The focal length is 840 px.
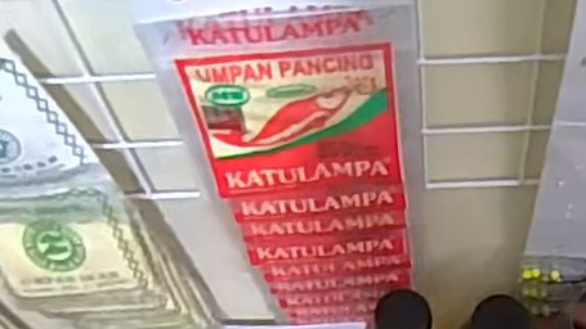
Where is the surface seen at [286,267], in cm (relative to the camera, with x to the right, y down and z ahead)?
(-0.4, 6.8, 55.8)

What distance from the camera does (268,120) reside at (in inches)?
16.46

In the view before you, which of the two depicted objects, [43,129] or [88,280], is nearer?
[43,129]

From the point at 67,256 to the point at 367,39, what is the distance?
24.6 cm

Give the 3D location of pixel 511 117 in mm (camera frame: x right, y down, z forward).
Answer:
(125, -27, 472)

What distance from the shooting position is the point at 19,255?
1.727 ft

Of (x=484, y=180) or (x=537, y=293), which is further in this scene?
(x=537, y=293)

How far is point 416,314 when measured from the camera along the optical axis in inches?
23.11

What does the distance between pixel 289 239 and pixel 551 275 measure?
0.651 feet

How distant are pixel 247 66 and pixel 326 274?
0.213 meters

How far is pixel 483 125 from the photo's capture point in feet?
1.577

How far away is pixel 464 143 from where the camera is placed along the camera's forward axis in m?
0.498

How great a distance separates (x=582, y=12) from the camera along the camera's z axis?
36.2 cm

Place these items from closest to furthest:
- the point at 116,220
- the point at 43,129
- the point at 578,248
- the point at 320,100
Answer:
the point at 320,100 < the point at 43,129 < the point at 116,220 < the point at 578,248

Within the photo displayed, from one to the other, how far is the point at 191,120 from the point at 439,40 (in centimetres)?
13.0

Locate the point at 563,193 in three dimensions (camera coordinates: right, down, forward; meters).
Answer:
(0.162, 0.017, 0.491)

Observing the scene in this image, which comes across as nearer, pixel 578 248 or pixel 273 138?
pixel 273 138

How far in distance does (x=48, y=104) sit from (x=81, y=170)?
0.047m

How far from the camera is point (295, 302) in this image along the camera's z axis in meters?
0.627

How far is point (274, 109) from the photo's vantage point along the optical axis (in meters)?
0.412

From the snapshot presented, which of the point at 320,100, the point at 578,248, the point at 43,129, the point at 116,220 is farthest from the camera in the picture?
the point at 578,248

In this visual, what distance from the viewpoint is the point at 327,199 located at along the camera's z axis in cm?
47.3

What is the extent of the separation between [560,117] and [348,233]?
0.149 metres
